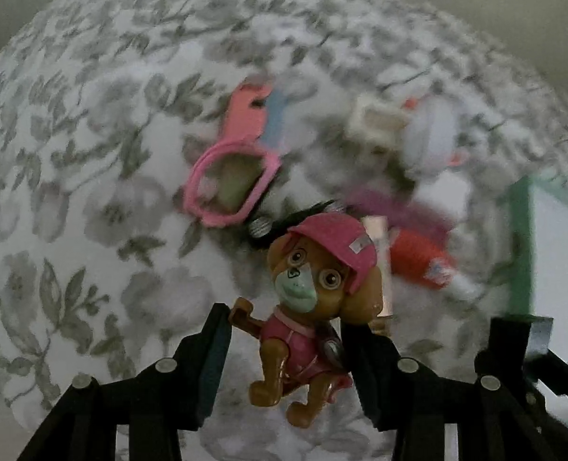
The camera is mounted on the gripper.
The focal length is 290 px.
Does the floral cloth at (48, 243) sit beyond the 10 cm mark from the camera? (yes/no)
yes
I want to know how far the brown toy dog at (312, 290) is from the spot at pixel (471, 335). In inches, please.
6.8
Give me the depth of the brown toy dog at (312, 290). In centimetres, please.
9.4
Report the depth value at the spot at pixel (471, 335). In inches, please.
7.1
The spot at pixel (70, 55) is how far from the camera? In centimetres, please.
25.7
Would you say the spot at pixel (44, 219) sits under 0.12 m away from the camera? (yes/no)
no
